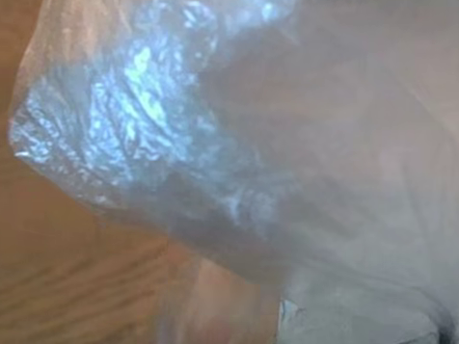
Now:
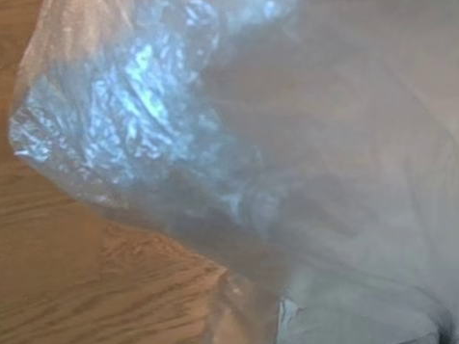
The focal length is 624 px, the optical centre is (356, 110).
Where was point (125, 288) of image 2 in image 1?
[121, 248]
